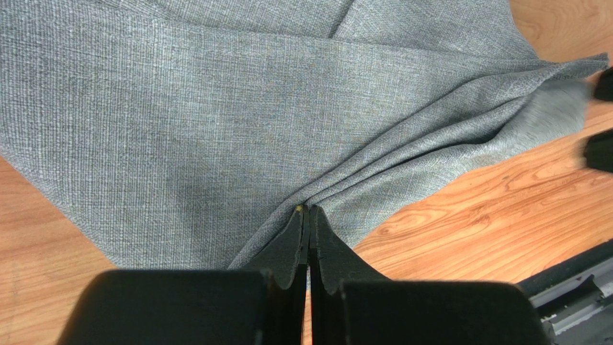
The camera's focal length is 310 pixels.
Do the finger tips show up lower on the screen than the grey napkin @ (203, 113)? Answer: yes
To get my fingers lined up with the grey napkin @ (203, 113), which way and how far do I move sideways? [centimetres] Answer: 4.5 cm left
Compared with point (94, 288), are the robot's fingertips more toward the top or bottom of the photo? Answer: top
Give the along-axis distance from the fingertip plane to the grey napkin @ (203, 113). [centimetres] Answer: 2.2 cm
